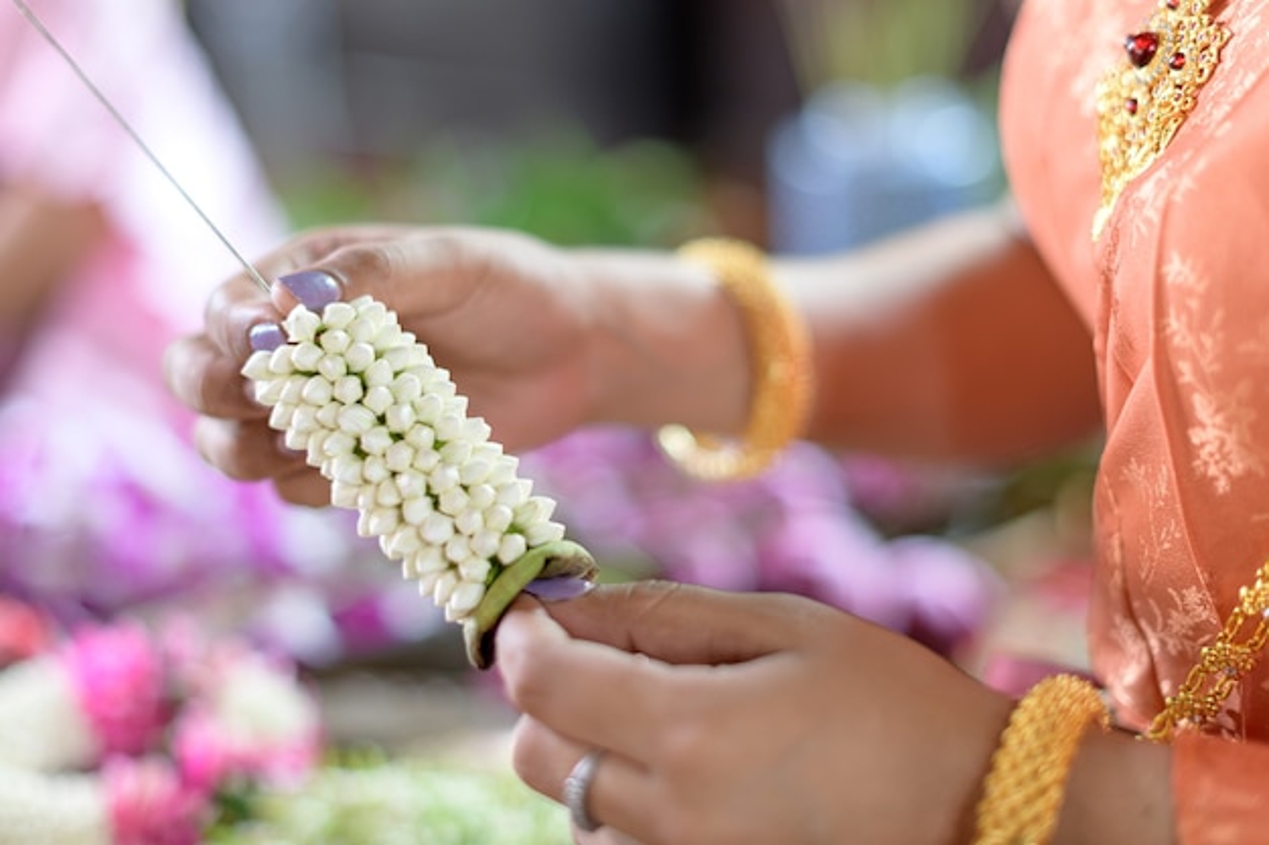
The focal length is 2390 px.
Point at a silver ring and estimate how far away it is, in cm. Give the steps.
Pixel: (580, 791)
Endpoints: (578, 827), (586, 754)
Apparent size = sqrt((586 - 578)^2 + (827 - 754)^2) = 73 px
Physical size: about 1.7 cm
Depth = focal length * physical size / apparent size = 2390 * 1.7 / 73 = 55.7 cm
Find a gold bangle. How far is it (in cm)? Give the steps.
Pixel: (765, 363)
Endpoints: (742, 477), (759, 250)
Apparent size = sqrt((759 - 742)^2 + (477 - 250)^2) = 228 px
Physical size: about 7.5 cm
Depth = focal length * physical size / apparent size = 2390 * 7.5 / 228 = 78.6 cm
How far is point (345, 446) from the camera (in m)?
0.572
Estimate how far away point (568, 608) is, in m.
0.569
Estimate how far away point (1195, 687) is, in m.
0.583
